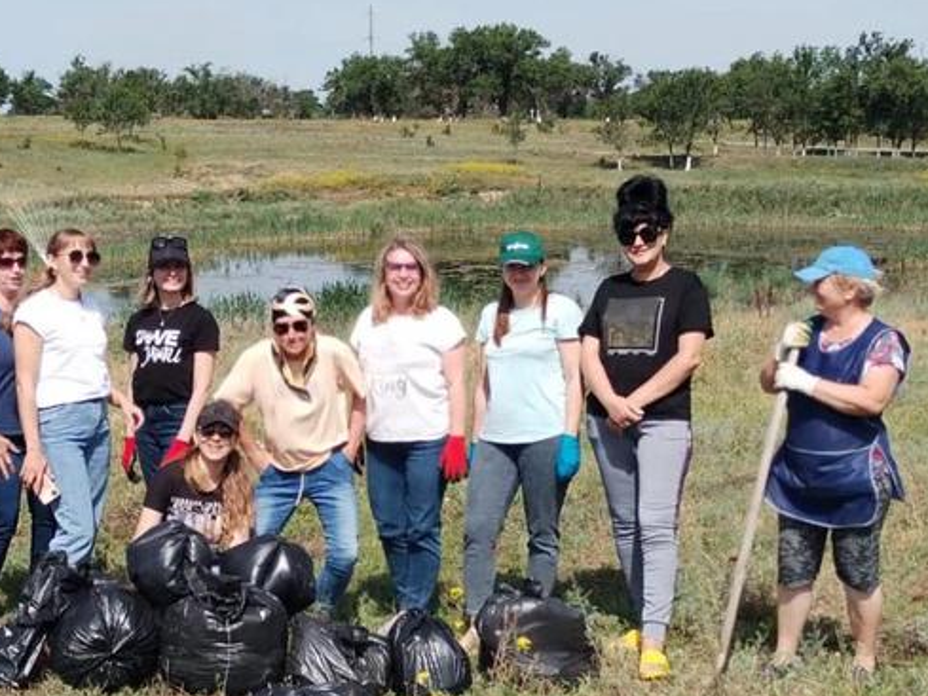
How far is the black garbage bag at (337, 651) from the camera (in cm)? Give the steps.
Endpoints: (287, 651), (388, 651)
True span: about 36.8 cm
Apparent span = 388 - 287 = 101 px
Focal length: about 1230 px
Distance = focal length * true span / apparent span = 1230 * 36.8 / 101 = 448.2 cm
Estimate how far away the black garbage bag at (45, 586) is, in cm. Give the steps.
Endpoints: (68, 557), (10, 622)
True span: about 33.3 cm
Apparent span = sqrt((68 - 10)^2 + (622 - 557)^2) = 87 px
Distance = focal length * true span / apparent span = 1230 * 33.3 / 87 = 470.8 cm
